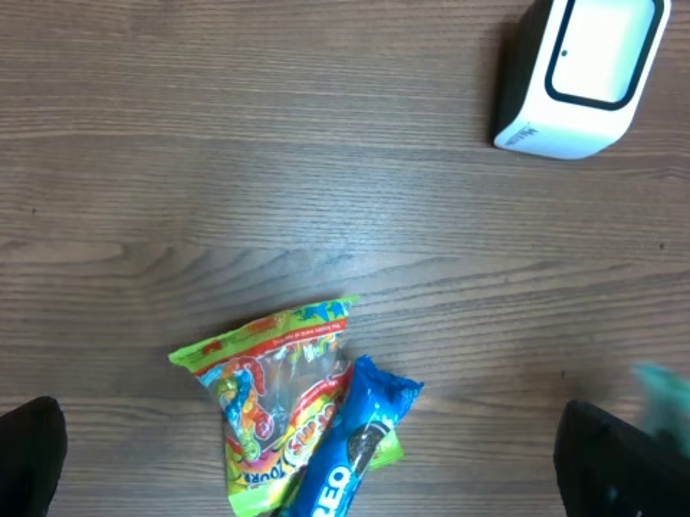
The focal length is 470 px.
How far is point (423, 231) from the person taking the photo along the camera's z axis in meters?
0.41

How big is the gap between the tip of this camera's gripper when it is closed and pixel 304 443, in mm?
271

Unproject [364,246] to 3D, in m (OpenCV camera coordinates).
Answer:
(0.015, -0.010, 0.399)

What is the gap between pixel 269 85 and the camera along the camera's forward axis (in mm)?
388

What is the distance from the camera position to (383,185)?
0.40 meters

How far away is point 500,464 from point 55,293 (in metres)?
0.40

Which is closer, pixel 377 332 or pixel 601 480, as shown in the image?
pixel 601 480

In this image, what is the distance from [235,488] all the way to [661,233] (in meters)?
0.44

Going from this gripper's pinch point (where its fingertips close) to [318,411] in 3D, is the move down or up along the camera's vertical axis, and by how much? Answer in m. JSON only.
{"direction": "down", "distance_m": 0.080}

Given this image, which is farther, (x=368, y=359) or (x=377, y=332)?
(x=377, y=332)

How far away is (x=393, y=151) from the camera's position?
40.7 centimetres

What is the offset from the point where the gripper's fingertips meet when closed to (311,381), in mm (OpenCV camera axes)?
(-16, 56, 245)

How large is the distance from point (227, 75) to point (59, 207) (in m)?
0.17

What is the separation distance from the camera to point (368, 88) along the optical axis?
0.40 m

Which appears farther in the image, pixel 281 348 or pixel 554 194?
pixel 554 194

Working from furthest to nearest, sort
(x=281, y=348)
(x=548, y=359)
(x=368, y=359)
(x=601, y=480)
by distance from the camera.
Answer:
(x=548, y=359) > (x=368, y=359) > (x=281, y=348) > (x=601, y=480)

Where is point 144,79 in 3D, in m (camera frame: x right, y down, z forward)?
(-0.164, -0.147, 0.368)

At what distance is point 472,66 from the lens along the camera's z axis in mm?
423

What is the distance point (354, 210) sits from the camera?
398 mm

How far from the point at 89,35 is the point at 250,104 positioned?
0.14m

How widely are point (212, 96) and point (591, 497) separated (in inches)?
14.78

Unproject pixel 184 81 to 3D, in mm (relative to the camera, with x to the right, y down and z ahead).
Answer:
(-132, -147, 375)

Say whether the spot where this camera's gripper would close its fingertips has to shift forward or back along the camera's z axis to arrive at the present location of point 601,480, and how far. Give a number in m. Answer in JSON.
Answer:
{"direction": "back", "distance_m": 0.019}

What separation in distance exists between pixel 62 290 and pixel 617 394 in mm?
486

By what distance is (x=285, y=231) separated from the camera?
38.6 cm

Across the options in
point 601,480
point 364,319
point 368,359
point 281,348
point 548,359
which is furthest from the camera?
point 548,359

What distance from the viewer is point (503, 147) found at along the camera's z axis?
418 millimetres
